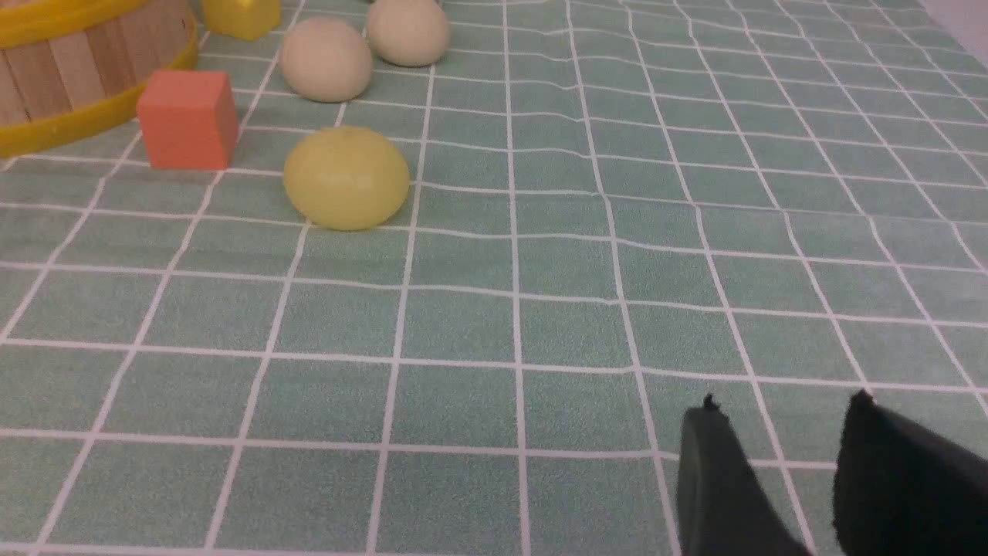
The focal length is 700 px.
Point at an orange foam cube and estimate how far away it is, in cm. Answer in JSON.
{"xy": [187, 119], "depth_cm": 32.9}
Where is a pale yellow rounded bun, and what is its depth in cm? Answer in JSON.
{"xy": [346, 179], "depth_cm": 30.5}
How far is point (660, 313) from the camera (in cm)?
30.2
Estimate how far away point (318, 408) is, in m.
0.252
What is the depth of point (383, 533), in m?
0.220
